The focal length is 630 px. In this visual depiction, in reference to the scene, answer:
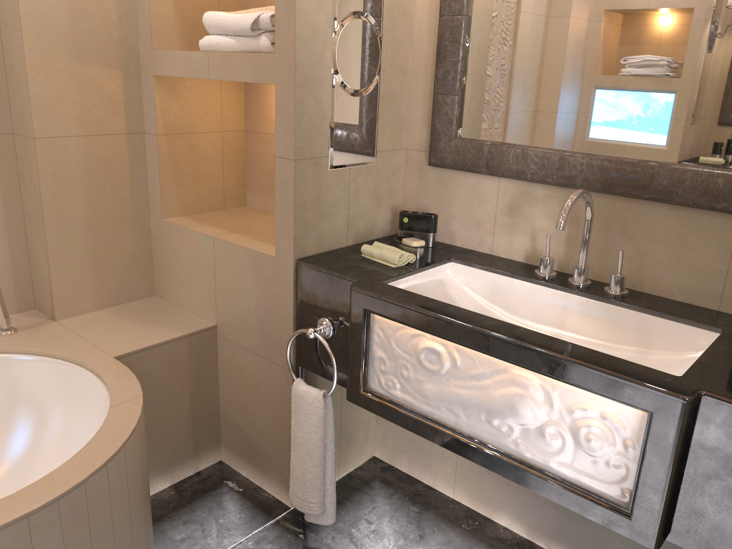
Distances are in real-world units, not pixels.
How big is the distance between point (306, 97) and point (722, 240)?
1105mm

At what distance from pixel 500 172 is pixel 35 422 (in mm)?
1559

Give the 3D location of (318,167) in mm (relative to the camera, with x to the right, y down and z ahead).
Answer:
(-135, -304, 1802)

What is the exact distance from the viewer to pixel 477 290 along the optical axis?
1.85 meters

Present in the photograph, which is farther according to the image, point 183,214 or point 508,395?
point 183,214

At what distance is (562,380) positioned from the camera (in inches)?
50.6

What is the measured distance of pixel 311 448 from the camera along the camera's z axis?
178cm

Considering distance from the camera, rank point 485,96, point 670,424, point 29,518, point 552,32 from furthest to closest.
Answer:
1. point 485,96
2. point 552,32
3. point 29,518
4. point 670,424

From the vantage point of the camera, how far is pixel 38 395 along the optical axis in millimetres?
1894

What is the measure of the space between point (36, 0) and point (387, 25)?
1.03m

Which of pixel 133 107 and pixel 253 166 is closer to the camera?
pixel 133 107

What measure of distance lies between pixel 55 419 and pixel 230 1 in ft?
4.94

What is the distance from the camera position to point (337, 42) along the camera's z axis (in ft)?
5.70

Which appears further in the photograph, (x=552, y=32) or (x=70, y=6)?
(x=70, y=6)

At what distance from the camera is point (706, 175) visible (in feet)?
4.87

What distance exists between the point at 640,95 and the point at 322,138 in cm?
83

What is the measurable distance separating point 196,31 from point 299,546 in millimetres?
1713

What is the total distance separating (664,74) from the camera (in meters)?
1.51

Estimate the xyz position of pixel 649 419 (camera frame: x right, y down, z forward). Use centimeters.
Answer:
(53, 27, 118)

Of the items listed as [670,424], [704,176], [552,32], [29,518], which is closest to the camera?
[670,424]

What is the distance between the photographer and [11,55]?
6.27ft

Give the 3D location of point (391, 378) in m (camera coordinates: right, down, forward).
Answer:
(0.07, 0.27, 1.63)

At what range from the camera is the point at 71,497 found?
1311mm
